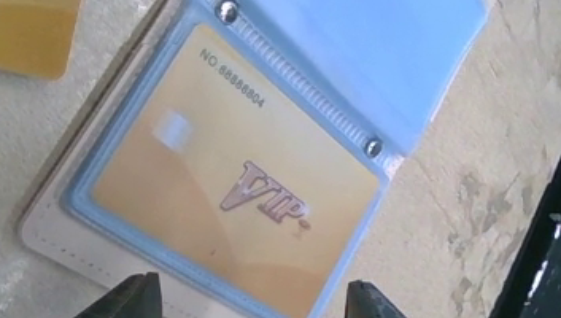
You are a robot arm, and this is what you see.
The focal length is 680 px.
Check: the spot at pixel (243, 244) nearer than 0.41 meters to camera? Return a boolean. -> true
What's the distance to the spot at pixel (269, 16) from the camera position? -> 0.194 meters
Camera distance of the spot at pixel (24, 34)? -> 0.153 meters
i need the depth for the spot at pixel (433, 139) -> 0.255 meters
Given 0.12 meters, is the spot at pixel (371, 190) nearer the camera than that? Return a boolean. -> false
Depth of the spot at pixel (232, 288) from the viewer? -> 0.200 meters
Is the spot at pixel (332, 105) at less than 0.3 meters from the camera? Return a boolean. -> true
